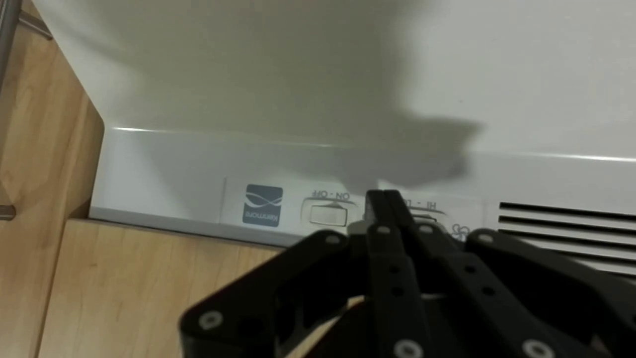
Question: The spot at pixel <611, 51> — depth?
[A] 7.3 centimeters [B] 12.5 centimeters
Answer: [B]

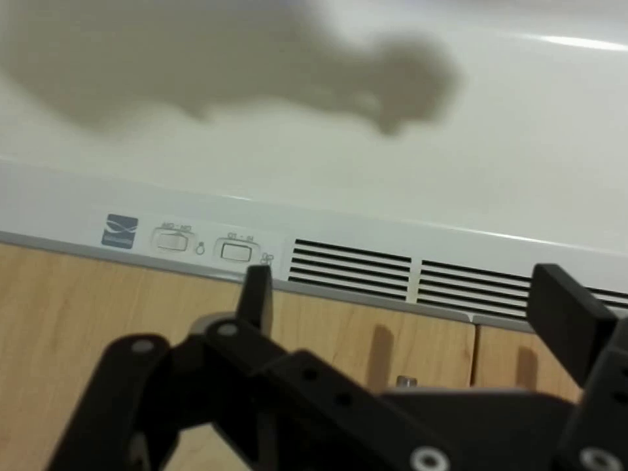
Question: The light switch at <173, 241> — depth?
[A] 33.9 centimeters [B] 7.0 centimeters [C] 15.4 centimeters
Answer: [A]

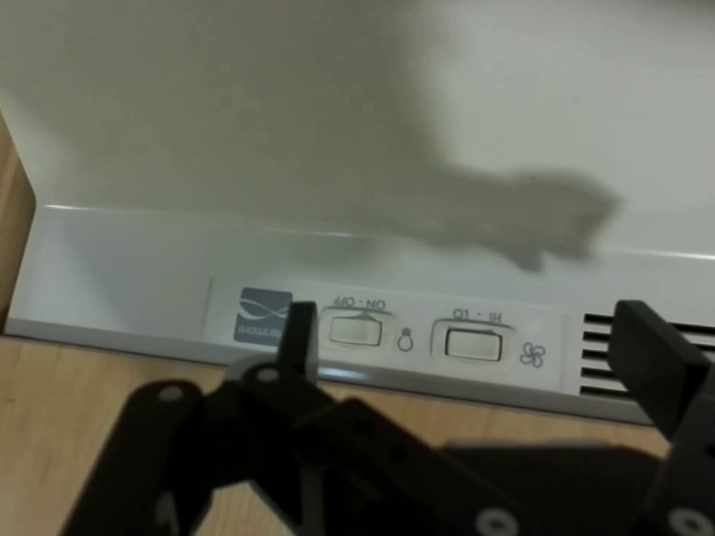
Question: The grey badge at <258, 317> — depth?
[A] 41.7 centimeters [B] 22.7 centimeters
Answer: [B]

